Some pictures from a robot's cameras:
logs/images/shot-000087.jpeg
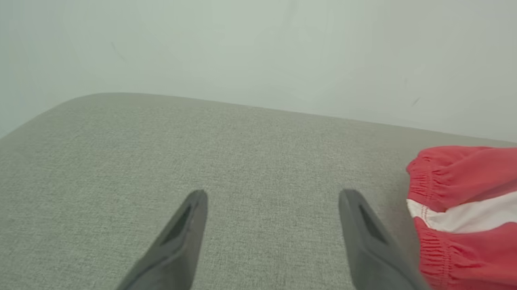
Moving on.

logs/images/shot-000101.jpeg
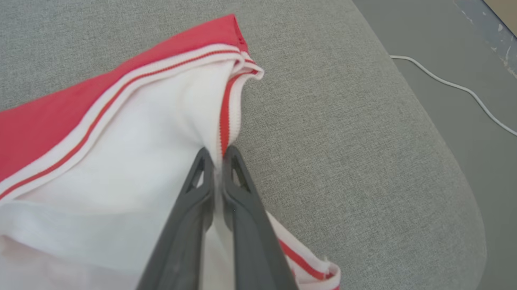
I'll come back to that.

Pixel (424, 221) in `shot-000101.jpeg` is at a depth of 19.4 cm.
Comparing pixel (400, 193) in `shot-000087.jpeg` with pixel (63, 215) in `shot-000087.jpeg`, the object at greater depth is pixel (400, 193) in `shot-000087.jpeg`.
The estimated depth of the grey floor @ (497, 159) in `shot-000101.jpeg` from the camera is 58.8 cm.
